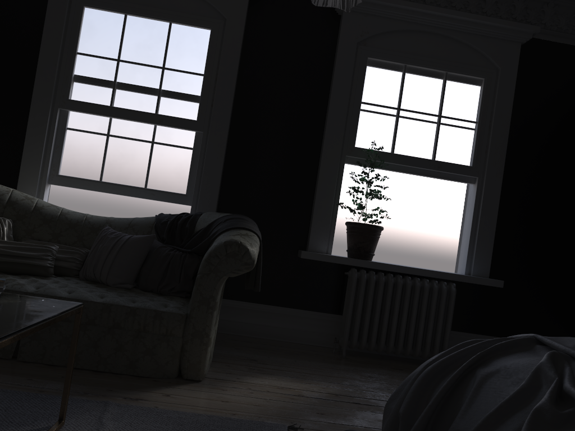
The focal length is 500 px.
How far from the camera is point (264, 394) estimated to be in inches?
124

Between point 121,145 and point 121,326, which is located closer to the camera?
point 121,326

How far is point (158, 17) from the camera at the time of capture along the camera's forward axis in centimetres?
478

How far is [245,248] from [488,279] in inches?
108

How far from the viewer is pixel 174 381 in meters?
3.14

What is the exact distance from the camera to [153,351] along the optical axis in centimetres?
319

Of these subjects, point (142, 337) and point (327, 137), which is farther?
point (327, 137)

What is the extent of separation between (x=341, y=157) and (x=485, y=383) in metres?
3.11

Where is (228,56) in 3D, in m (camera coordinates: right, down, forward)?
(-0.57, -1.62, 4.80)

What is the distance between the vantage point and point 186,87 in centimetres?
481

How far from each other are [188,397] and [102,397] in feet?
1.56

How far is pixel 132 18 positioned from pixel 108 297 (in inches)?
114

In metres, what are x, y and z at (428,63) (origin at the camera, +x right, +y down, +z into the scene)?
(1.41, -1.62, 4.99)

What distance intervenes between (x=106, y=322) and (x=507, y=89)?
4.32 m

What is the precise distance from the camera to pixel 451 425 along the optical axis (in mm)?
2084

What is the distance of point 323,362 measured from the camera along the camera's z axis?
14.0 ft

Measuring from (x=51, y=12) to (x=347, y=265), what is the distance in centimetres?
371

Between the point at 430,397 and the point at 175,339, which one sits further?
the point at 175,339

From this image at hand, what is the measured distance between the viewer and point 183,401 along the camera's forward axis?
282cm

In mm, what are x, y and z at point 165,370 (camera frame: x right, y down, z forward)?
(-777, 925, 3182)

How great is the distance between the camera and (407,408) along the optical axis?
7.55 ft

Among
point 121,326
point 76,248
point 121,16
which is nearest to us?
point 121,326

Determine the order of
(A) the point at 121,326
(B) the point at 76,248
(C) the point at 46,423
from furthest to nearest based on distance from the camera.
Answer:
(B) the point at 76,248 → (A) the point at 121,326 → (C) the point at 46,423
